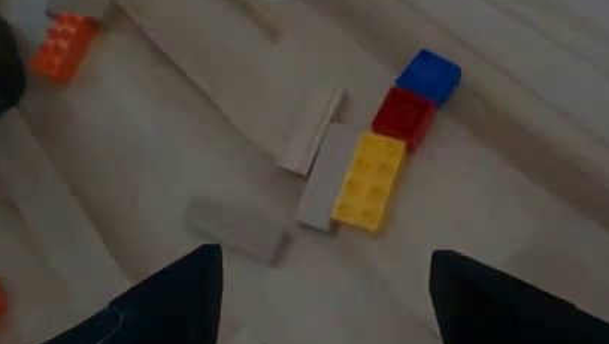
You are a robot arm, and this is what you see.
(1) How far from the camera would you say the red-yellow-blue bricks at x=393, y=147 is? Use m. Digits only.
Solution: 0.326
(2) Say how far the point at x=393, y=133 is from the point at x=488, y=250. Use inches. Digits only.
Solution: 3.8
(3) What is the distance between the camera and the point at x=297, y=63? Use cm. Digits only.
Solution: 39.1
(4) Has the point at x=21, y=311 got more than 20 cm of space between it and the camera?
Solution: Yes
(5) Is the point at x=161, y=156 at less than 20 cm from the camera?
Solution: No
